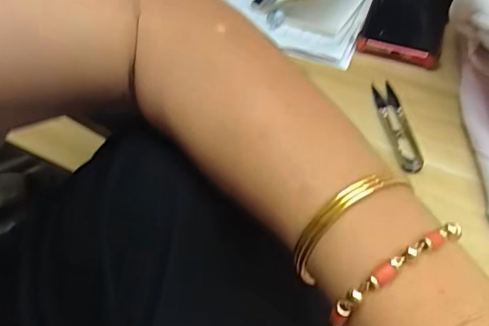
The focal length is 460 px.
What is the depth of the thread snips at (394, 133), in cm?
40.8
